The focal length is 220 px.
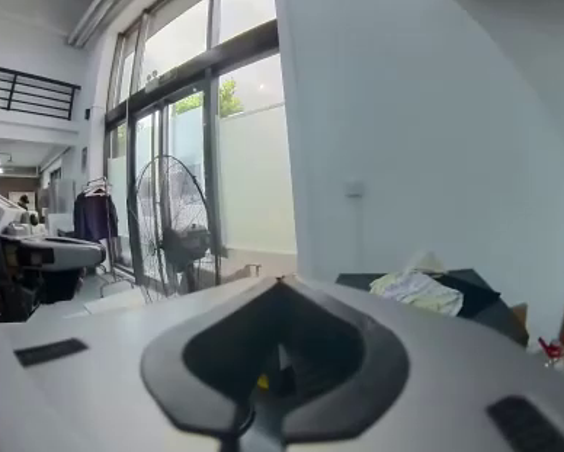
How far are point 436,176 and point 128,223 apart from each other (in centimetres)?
337.5

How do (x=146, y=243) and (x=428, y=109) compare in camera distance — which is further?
(x=146, y=243)

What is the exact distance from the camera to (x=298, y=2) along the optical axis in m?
1.022

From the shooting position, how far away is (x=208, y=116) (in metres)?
1.838

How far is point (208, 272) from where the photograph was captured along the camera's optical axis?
5.292ft

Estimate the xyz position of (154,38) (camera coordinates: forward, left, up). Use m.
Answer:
(2.105, 1.875, 2.562)

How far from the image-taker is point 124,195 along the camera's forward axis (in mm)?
2727

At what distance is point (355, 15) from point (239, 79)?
1.179m

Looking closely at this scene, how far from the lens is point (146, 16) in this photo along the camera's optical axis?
2080mm

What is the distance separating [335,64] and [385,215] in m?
0.939

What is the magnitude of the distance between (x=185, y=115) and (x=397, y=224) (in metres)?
2.234

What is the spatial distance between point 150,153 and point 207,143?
99.2 cm

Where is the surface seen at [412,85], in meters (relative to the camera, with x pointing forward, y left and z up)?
(0.908, -0.716, 0.718)

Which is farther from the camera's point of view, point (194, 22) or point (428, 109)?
point (194, 22)

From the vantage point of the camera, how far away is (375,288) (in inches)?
30.59

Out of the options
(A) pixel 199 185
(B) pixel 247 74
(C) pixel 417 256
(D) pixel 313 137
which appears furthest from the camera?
(A) pixel 199 185

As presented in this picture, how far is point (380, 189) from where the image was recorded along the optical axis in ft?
3.672

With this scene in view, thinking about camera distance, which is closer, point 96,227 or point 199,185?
point 199,185

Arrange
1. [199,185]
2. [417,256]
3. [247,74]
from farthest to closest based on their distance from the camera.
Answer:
[199,185] → [247,74] → [417,256]

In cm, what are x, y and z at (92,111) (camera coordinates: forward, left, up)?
(248.5, 305.9, 163.2)

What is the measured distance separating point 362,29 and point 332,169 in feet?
2.931

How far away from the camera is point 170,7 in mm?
1901

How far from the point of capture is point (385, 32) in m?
0.873
